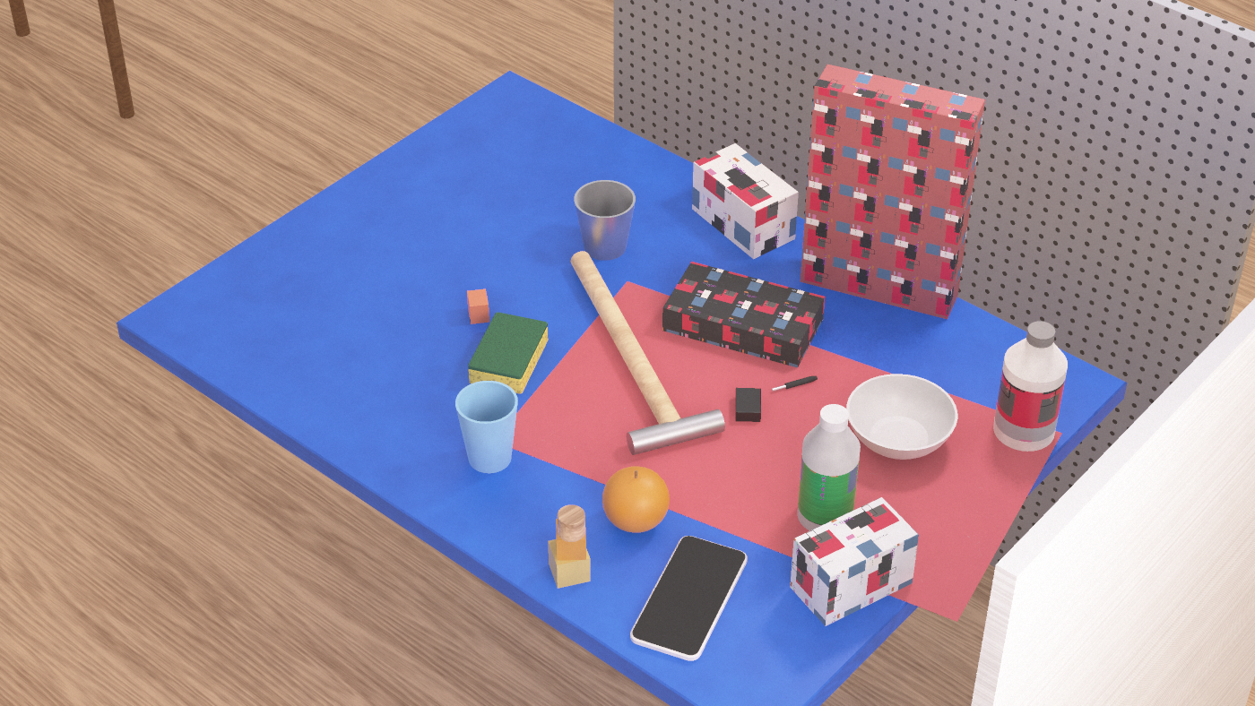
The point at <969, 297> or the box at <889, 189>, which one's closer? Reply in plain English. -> The box at <889, 189>.
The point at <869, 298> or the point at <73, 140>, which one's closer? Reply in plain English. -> The point at <869, 298>.
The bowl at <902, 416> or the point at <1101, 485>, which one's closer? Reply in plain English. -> The point at <1101, 485>.
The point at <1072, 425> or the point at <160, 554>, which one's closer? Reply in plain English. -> The point at <1072, 425>.
